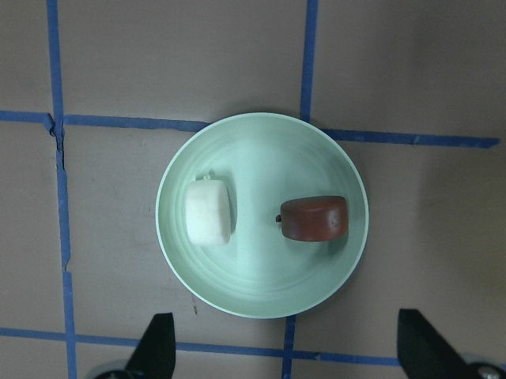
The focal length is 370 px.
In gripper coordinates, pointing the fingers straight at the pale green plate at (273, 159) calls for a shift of 3 millimetres to the right and 65 millimetres up.
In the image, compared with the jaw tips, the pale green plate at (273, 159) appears higher.
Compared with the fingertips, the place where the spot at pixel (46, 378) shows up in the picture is lower.
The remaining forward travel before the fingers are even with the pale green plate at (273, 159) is 200 millimetres.
